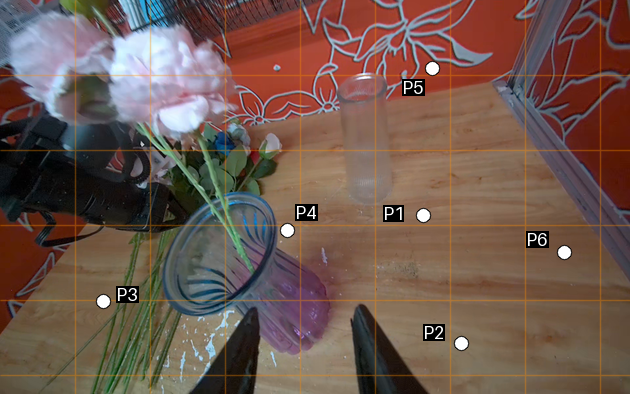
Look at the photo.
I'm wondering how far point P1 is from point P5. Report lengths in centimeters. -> I get 37.9 cm.
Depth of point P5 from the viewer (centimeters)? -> Somewhere near 54.4 cm.
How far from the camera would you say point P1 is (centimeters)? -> Close to 37.7 cm.
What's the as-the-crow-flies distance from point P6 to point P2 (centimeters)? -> roughly 18.5 cm
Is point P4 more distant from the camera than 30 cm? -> yes
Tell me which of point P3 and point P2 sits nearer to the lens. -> Point P2 is closer.
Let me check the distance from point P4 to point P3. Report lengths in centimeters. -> About 41.8 cm, straight-line.
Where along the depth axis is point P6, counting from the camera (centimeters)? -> Approximately 29.3 cm.
